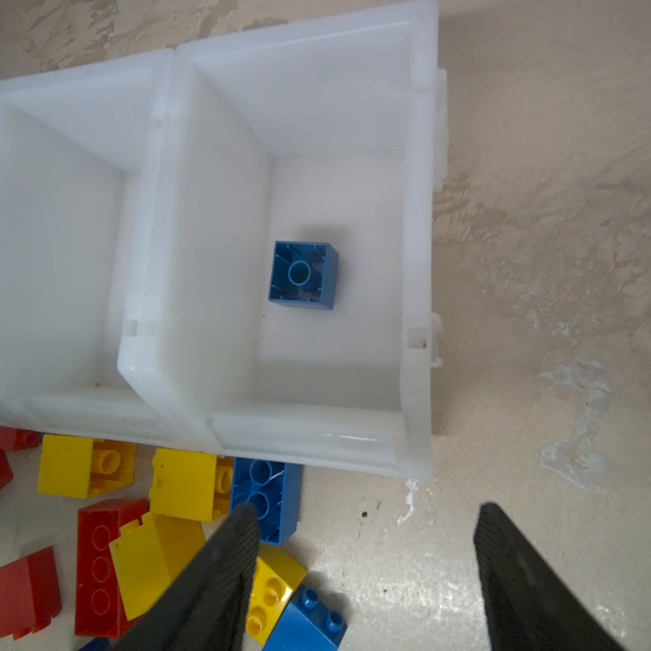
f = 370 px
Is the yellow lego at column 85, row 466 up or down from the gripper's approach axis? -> For pointing at the yellow lego at column 85, row 466, the required vertical shift in the gripper frame is down.
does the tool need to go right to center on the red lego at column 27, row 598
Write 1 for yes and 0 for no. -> 0
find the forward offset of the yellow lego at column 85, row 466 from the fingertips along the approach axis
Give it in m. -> The axial distance from the jaws to the yellow lego at column 85, row 466 is 0.093 m.
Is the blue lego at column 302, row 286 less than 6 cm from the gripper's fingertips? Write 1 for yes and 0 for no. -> 0
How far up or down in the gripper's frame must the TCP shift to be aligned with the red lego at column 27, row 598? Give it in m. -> The up/down offset of the red lego at column 27, row 598 from the tool axis, in gripper coordinates, is 0.165 m down.
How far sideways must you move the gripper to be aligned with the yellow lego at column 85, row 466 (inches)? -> Measured left/right from the fingertips, the yellow lego at column 85, row 466 sits 6.6 in left.
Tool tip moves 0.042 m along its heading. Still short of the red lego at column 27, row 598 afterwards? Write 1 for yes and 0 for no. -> 1
